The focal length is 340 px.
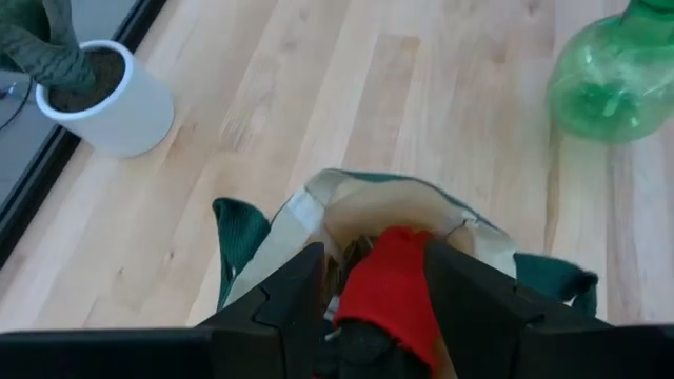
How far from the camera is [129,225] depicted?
12.99 inches

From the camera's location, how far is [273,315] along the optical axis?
0.062 m

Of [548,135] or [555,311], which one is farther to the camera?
[548,135]

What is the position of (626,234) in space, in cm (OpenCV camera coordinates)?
(23.5, 3.4, 27.7)

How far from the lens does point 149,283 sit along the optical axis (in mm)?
305

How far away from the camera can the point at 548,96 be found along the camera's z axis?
33.5cm

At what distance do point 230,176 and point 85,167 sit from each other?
166mm

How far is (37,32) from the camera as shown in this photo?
244 millimetres

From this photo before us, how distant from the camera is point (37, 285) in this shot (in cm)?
31.6

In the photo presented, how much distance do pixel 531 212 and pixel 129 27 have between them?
1.632 feet

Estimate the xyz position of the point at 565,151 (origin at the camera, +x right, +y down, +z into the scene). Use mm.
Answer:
(207, -39, 311)

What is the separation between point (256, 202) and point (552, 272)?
24.9 centimetres

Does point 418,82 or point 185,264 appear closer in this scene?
point 185,264

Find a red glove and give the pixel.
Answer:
[392,286]

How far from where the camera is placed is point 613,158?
303mm

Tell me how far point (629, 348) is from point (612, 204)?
0.319 meters

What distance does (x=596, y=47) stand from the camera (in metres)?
0.255

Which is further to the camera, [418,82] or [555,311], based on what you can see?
[418,82]
